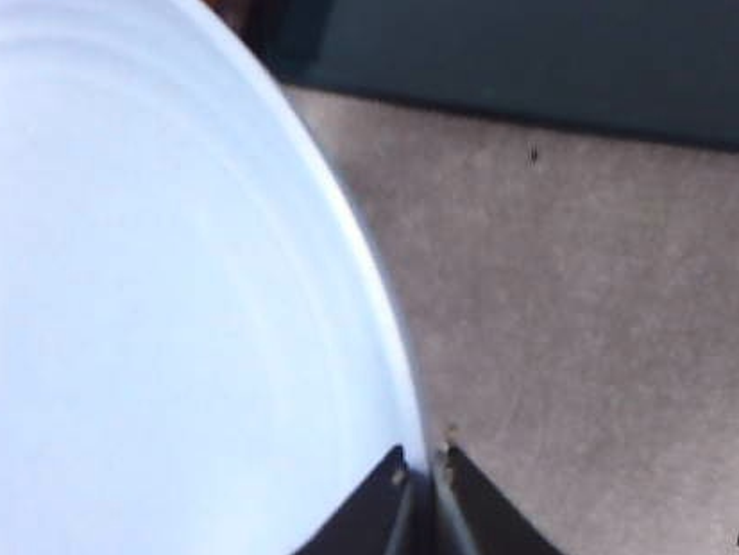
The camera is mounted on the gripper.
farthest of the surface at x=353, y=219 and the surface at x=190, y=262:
The surface at x=190, y=262
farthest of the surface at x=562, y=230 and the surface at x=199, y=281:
The surface at x=562, y=230
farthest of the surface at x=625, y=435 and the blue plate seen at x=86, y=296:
The surface at x=625, y=435
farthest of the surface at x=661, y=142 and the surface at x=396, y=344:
The surface at x=661, y=142
